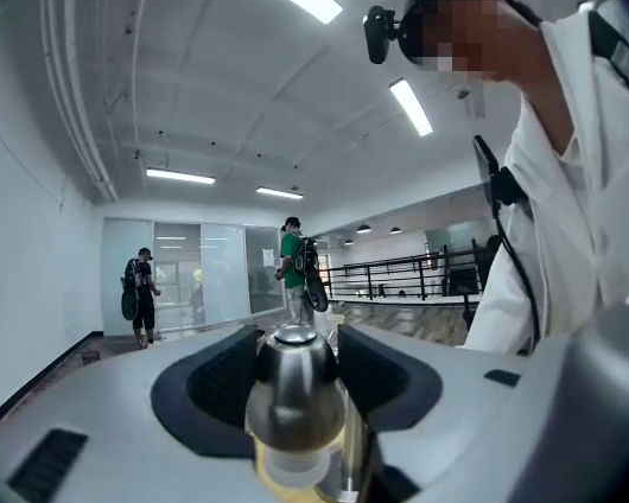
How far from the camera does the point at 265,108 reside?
7.439ft

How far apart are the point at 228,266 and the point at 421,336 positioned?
4.13 metres

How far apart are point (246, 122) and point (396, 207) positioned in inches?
141.39

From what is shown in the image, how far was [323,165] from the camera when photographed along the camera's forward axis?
456.1 cm

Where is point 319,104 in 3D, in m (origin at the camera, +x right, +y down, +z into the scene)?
(0.150, -2.598, 2.599)

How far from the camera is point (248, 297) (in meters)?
4.38

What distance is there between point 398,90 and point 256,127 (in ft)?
8.50

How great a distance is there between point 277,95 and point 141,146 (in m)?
2.64

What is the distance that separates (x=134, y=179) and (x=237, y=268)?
3323mm

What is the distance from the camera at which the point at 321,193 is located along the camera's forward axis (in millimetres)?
5415

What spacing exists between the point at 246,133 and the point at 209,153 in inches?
34.61

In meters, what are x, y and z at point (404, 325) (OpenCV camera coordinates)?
(1.416, 1.177, 2.628)

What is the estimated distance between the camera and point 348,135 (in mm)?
3525

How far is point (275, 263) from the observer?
16.462 feet

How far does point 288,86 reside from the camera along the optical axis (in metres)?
2.13

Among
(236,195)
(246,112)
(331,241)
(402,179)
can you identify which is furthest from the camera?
(331,241)

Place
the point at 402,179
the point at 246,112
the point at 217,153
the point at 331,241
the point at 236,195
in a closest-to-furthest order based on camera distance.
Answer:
the point at 246,112, the point at 217,153, the point at 402,179, the point at 236,195, the point at 331,241

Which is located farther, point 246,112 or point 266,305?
point 266,305

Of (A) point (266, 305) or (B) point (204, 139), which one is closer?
(B) point (204, 139)

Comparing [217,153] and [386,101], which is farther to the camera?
[217,153]

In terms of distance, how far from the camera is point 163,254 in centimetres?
313.4

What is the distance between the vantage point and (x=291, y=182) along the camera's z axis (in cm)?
495.7

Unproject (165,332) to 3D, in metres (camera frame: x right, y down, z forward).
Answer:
(-3.037, 1.782, 2.865)
